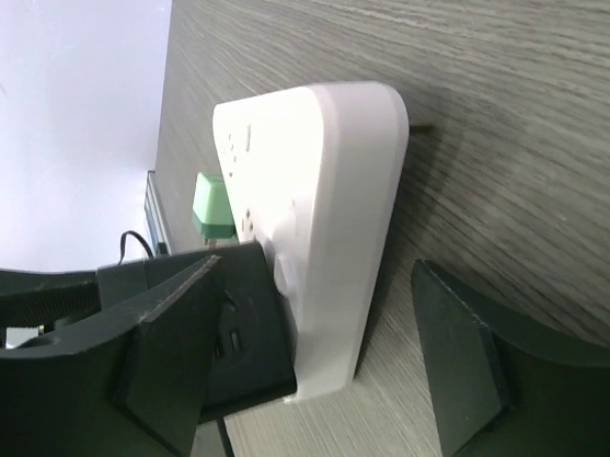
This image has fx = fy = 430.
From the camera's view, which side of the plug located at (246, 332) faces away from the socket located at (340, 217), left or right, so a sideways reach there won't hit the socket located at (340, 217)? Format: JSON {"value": "left"}
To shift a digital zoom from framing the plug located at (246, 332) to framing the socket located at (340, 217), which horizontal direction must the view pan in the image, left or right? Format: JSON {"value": "right"}
